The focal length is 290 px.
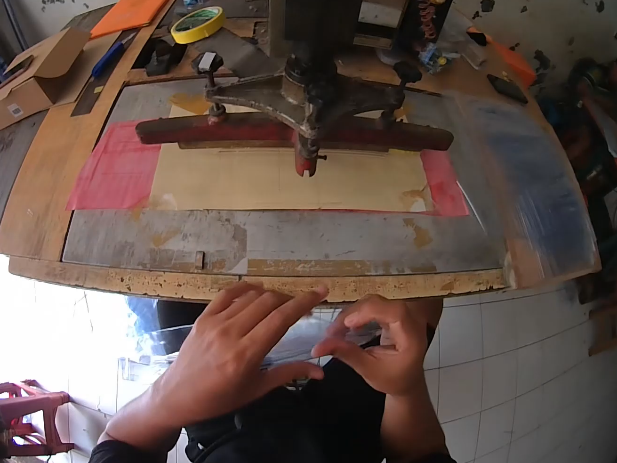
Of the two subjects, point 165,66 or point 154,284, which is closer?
point 154,284

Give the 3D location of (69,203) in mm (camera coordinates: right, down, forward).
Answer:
(-402, -45, 366)

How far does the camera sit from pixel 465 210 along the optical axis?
1.478ft

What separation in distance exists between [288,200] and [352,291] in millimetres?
155

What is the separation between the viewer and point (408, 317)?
21.9 centimetres

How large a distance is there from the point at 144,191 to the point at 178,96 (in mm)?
218

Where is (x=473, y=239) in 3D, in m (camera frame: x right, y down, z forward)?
(0.279, 0.015, 0.432)

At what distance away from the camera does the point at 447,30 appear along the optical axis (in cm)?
50.1

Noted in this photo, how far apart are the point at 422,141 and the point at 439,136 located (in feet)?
0.120

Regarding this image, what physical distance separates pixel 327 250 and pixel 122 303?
1.090 m

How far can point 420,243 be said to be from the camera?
0.417 meters

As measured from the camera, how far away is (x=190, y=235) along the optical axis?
0.376 meters

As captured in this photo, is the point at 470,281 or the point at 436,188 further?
the point at 436,188

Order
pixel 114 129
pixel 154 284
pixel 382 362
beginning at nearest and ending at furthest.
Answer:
pixel 382 362
pixel 154 284
pixel 114 129

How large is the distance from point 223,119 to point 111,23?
70.9 centimetres

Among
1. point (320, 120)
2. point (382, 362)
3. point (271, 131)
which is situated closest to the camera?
point (382, 362)

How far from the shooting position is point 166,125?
1.166ft

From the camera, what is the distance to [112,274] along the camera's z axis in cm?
34.0

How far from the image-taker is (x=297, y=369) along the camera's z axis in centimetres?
24.1

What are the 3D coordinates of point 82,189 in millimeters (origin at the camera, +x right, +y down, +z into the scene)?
(-380, -69, 377)

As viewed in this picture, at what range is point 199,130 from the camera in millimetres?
364

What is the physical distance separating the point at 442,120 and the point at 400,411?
53.4cm

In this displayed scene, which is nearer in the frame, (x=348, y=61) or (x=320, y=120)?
(x=320, y=120)
